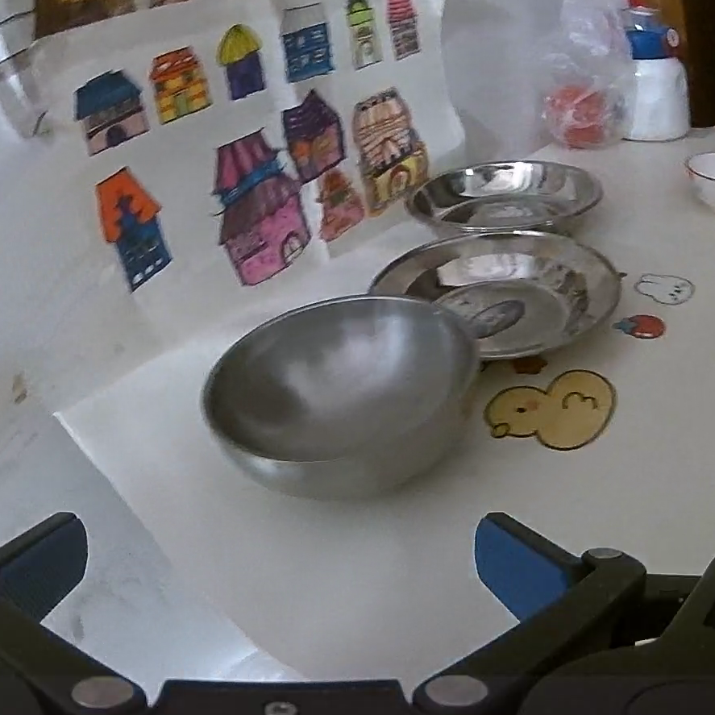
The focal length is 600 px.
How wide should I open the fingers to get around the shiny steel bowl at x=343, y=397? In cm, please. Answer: around 11.5 centimeters
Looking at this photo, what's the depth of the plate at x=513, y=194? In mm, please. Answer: around 471 millimeters
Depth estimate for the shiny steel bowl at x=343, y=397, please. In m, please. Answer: around 0.291 meters
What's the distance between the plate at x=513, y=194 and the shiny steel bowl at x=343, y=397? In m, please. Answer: around 0.296 meters
